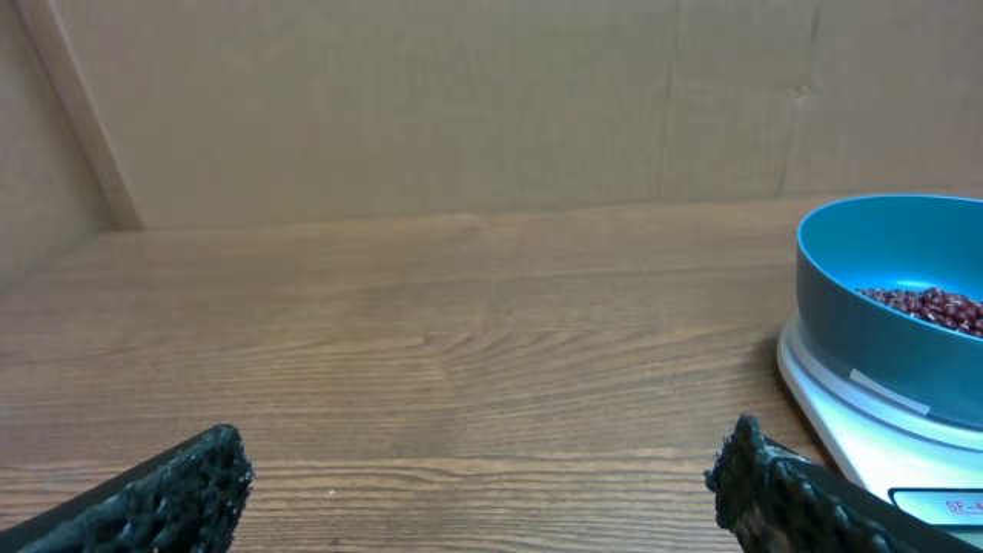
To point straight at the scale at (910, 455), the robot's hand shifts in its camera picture down.
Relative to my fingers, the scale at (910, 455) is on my right.
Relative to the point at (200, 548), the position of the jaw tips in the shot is higher.
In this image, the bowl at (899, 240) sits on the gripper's right.
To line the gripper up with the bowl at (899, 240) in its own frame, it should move 27.4 cm right and 5.1 cm down.
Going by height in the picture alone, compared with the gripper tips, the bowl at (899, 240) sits higher.
